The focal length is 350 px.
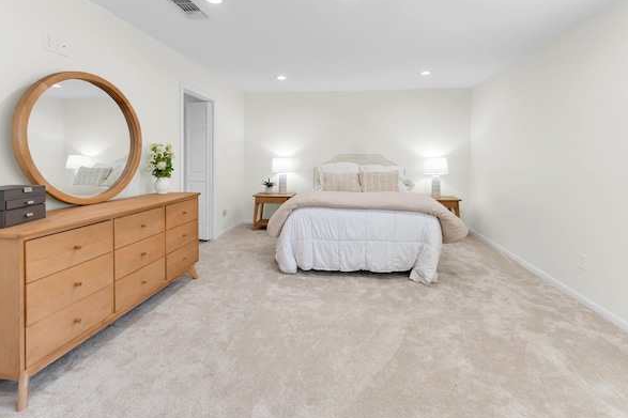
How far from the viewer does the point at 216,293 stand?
9.38ft

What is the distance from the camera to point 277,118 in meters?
5.89

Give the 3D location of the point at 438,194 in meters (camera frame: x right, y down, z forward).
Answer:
(1.88, -0.23, 5.41)

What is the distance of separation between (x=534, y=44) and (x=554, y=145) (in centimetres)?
105

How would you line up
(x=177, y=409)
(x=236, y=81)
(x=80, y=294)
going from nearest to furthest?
(x=177, y=409)
(x=80, y=294)
(x=236, y=81)

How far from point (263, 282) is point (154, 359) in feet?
4.37

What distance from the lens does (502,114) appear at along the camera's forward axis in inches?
172

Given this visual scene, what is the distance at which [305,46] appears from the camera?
11.5 feet

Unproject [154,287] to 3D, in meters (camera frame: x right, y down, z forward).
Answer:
(-1.15, 0.56, 2.51)

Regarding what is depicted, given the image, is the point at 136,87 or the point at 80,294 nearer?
the point at 80,294

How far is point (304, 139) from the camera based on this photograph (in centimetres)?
588

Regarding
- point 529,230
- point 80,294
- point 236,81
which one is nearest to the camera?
point 80,294

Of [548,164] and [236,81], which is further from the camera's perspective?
[236,81]

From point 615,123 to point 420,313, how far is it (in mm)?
1882

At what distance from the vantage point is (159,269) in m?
2.57

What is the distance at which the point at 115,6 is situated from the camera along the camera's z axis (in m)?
2.63

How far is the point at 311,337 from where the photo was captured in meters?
2.17

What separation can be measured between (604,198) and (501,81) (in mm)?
2346

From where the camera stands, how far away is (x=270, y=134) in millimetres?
5941

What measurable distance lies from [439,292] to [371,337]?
1.06 m

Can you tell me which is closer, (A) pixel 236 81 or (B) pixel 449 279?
(B) pixel 449 279

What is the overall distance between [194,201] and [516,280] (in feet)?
9.90

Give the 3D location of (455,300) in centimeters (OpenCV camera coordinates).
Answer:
(110, 72, 278)
